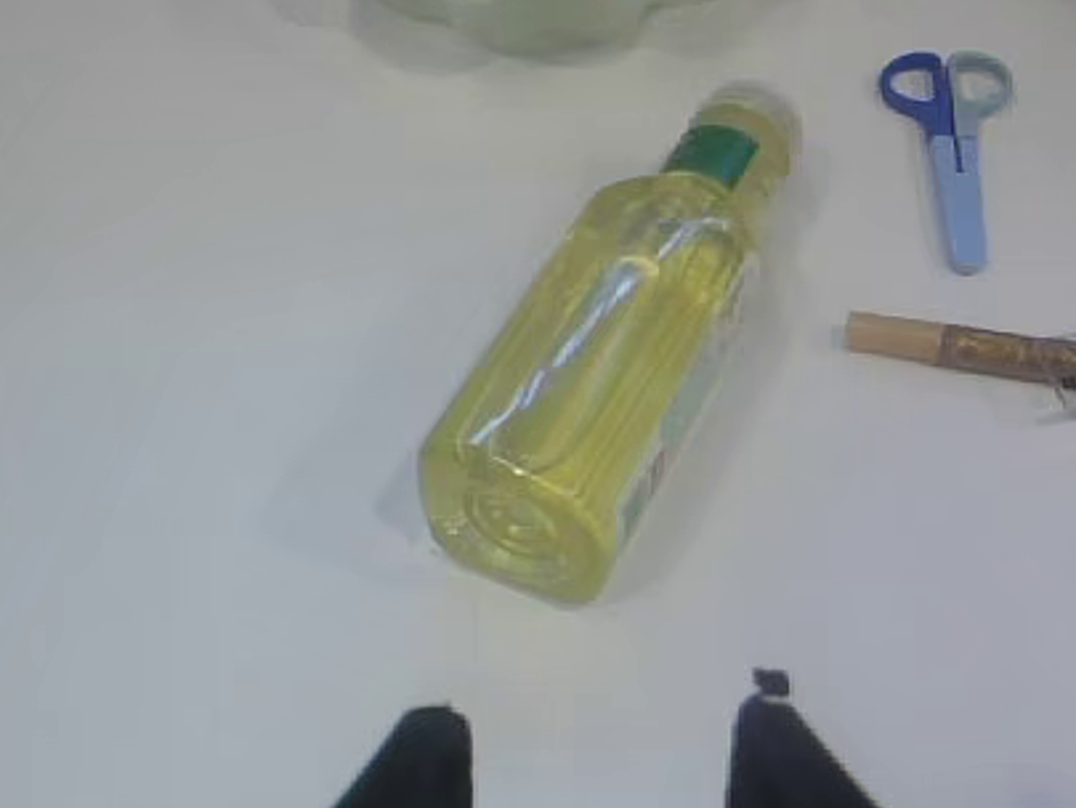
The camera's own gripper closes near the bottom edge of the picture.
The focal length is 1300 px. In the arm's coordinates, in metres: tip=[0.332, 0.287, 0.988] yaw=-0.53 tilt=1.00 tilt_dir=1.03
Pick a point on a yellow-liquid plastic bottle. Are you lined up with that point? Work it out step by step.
Yellow-liquid plastic bottle: pixel (548, 455)
Spot straight below the gripper: below the image
Error right in the image ≈ -0.006 m
Error up in the image ≈ 0.167 m
Image right, in the arm's axes = (cos(yaw), sin(yaw)) = (cos(-0.53), sin(-0.53)) = (0.863, -0.506)
Image up, in the arm's axes = (-sin(yaw), cos(yaw)) = (0.506, 0.863)
Move = error right · image right + error up · image up = -0.006 · (0.863, -0.506) + 0.167 · (0.506, 0.863) = (0.079, 0.147) m
New position = tip + move = (0.332, 0.287) + (0.079, 0.147) = (0.411, 0.434) m
Distance to move = √(0.079² + 0.147²) = 0.167 m
Lined up (within 0.02 m)? 0.167 ≥ 0.02, so no
